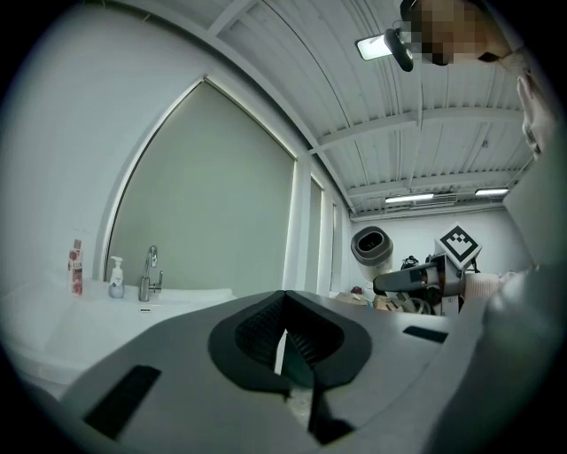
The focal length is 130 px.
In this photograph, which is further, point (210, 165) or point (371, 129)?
point (371, 129)

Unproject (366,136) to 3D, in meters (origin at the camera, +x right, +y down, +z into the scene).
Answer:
(1.101, -1.219, 1.403)

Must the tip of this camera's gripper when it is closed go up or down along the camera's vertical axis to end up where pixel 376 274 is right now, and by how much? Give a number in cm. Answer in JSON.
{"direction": "down", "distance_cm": 3.1}

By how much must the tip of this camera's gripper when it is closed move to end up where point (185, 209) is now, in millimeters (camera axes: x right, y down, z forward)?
(-647, -172, 648)

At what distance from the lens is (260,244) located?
1278 millimetres

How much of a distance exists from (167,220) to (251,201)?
2.309ft

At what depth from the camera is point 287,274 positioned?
152.6 centimetres

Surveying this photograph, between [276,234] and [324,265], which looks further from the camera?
[324,265]

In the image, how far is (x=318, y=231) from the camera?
7.749 ft

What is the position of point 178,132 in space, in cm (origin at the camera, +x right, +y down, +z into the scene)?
(-75.1, -68.4, 69.0)

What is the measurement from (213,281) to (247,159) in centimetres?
111.9

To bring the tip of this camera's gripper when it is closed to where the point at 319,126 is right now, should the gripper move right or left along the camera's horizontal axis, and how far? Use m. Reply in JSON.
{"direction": "right", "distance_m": 0.502}

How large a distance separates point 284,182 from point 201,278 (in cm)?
139.1

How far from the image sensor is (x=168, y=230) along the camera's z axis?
2.191 ft

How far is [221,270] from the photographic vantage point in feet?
3.047

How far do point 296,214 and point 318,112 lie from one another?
1386mm

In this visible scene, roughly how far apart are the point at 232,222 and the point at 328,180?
208.2cm

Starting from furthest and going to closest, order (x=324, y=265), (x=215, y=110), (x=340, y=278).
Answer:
(x=340, y=278), (x=324, y=265), (x=215, y=110)

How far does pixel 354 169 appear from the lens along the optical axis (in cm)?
231.0

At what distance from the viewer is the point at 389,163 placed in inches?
75.98

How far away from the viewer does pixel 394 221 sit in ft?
10.657

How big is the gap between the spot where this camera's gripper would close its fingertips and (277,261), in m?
1.384

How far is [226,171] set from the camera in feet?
3.323

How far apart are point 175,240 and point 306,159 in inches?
73.38

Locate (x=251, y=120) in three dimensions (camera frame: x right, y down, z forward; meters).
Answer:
(-0.358, -1.200, 1.233)

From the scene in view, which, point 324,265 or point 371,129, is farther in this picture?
point 324,265

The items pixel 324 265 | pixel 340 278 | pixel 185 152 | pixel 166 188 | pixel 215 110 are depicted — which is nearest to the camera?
pixel 166 188
